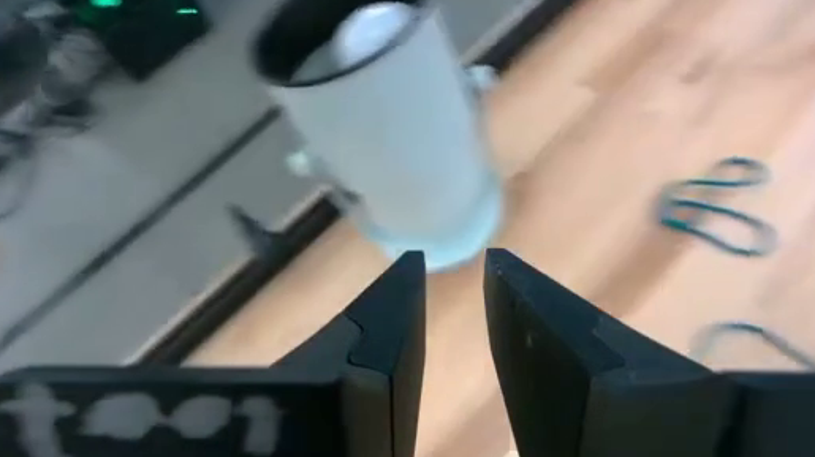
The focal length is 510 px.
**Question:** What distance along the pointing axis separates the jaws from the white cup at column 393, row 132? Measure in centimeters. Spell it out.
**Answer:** seventeen centimetres

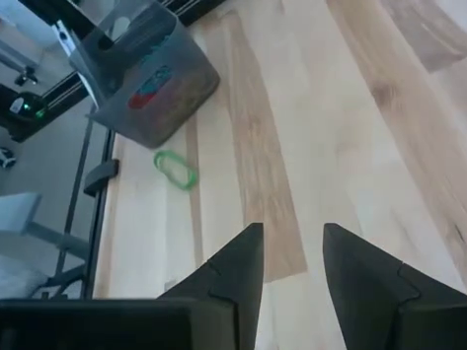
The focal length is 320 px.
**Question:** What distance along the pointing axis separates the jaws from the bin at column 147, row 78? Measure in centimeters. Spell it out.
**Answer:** twenty-four centimetres

